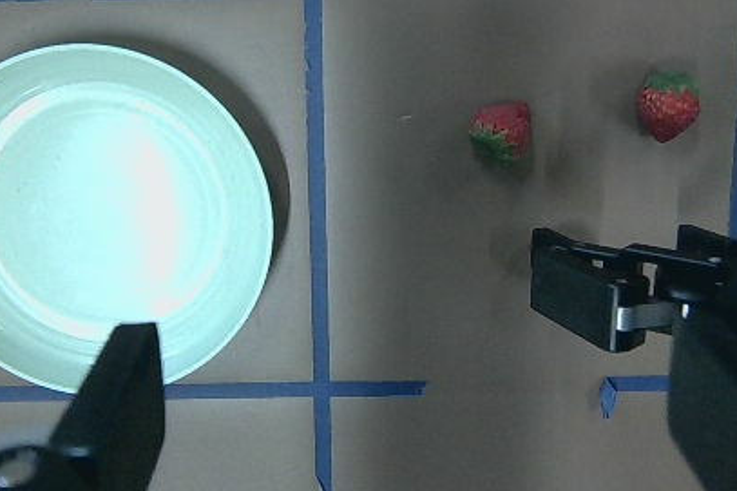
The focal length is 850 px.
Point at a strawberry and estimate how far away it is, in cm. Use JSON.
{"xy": [667, 98], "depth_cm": 43.8}
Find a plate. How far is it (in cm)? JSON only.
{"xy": [91, 196], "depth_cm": 47.5}
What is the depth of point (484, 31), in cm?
46.0
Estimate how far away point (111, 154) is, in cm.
47.0
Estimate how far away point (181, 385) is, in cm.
50.4
